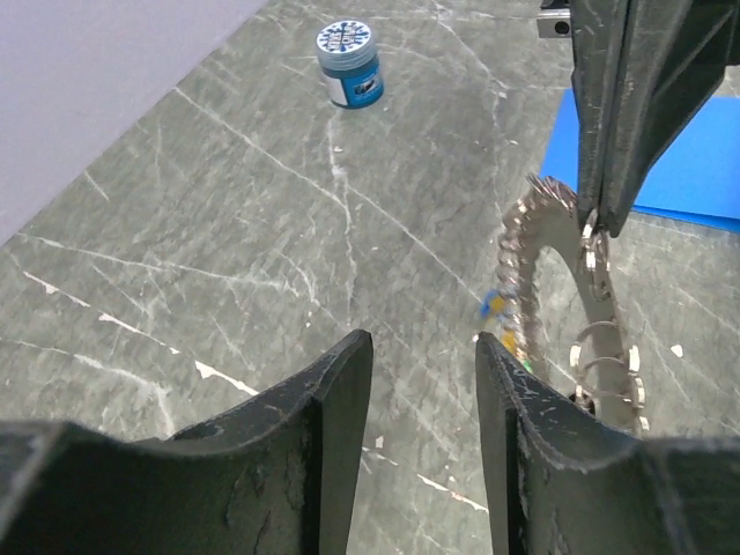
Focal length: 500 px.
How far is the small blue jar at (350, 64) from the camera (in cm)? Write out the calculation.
Physical span ≈ 6.0 cm
Opposite edges: (322, 70), (377, 59)
Span in pixels = √((377 − 322)² + (70 − 59)²) = 56 px
Depth = focal length × physical span ÷ span in pixels = 500 × 6.0 ÷ 56 = 53.6 cm
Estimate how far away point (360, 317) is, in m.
0.432
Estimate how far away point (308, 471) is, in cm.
8.0
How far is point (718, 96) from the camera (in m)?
0.514
